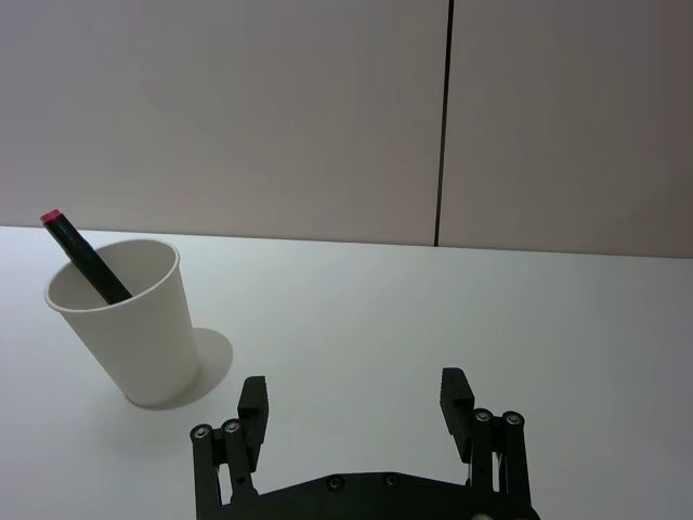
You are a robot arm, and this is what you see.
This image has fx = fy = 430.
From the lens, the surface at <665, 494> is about 27 centimeters away.
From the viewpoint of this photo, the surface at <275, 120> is 45 centimeters away.
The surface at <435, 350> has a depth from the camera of 37 centimeters.
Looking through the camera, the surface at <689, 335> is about 37 centimeters away.
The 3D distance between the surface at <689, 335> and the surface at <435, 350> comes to 22 centimeters.
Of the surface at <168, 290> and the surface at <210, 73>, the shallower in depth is the surface at <168, 290>.
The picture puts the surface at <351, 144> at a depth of 45 centimeters.
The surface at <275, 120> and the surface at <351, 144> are 8 centimeters apart.
